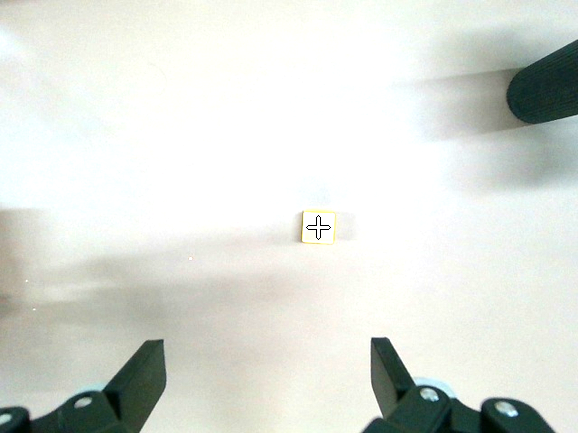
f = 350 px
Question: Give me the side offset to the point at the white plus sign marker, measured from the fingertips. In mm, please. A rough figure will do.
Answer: Right: 60 mm

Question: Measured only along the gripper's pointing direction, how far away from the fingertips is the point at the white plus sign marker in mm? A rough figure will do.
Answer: Around 401 mm

